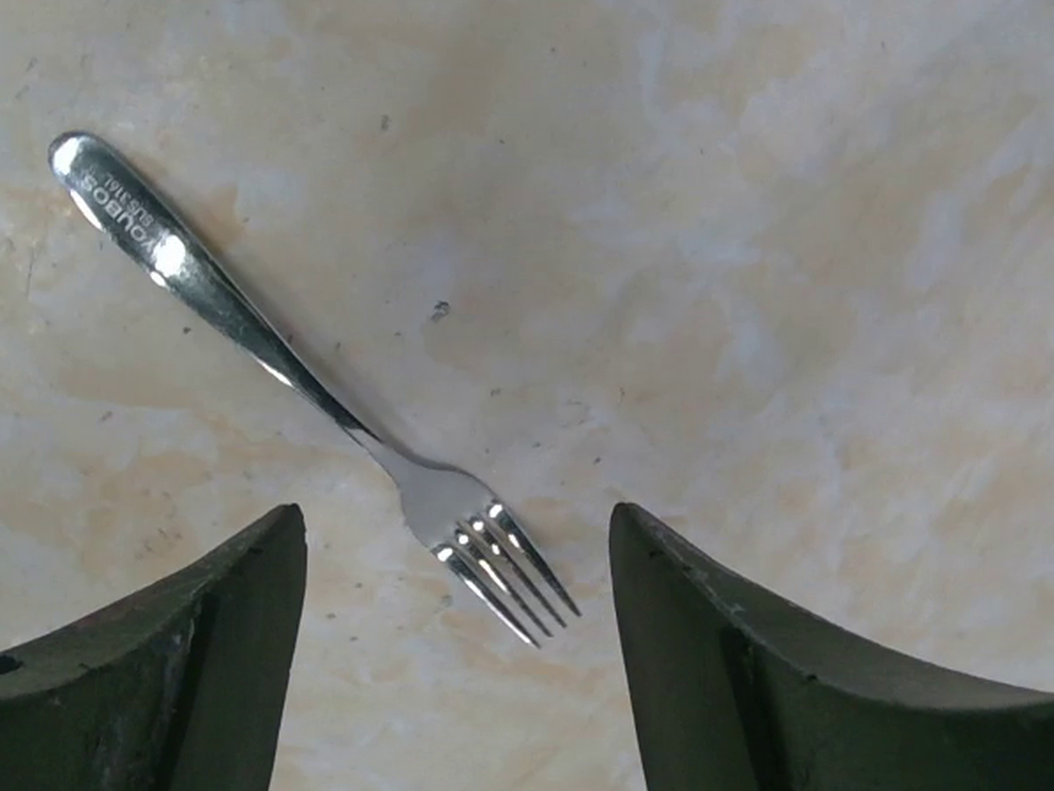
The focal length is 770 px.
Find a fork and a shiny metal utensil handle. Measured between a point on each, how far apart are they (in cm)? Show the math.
Fork: at (458, 518), depth ≈ 20.7 cm
Shiny metal utensil handle: at (120, 202), depth ≈ 16.4 cm
Gap in the image plane ≈ 10.3 cm
Depth gap = 20.7 - 16.4 = 4.3 cm
Total distance = √(gap in the image plane² + depth gap²) = √(10.3² + 4.3²) = 11.2 cm
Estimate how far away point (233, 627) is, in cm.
10.4
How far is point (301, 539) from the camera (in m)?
0.147
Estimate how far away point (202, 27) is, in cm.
15.5
